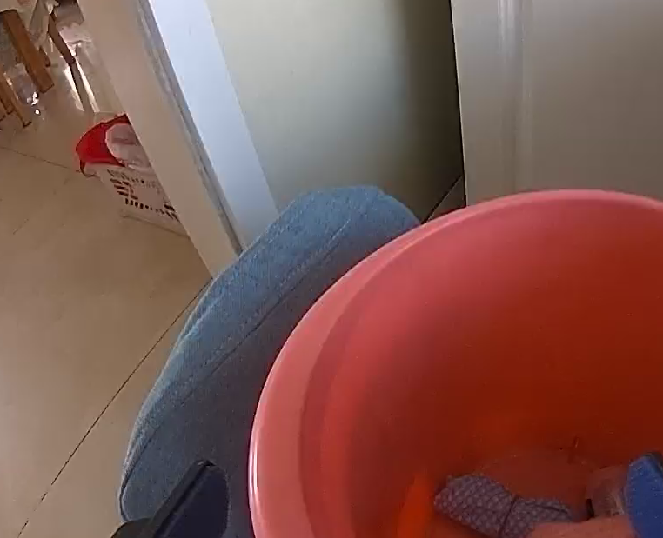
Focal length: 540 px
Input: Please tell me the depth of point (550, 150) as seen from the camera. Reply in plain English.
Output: The camera is separated from point (550, 150) by 23.8 in.
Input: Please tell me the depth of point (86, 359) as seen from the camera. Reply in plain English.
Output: The camera is separated from point (86, 359) by 38.3 in.
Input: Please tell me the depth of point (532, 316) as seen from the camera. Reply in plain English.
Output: The camera is separated from point (532, 316) by 9.6 in.
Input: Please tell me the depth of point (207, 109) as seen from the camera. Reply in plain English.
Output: The camera is separated from point (207, 109) by 16.5 in.
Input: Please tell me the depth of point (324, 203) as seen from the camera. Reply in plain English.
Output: The camera is separated from point (324, 203) by 11.7 in.
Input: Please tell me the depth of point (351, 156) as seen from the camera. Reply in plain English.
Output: The camera is separated from point (351, 156) by 25.7 in.
